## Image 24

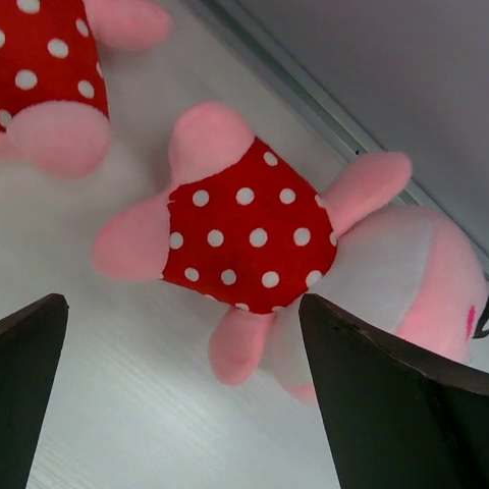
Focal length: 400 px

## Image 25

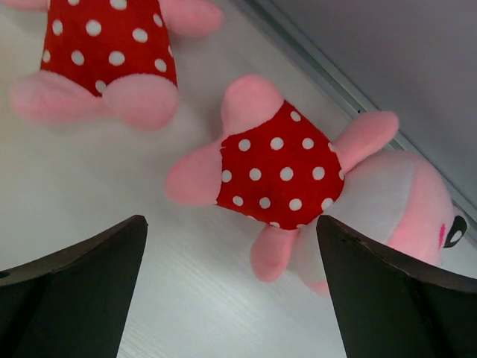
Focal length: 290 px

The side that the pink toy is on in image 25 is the right.
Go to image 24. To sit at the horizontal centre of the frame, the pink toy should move left.
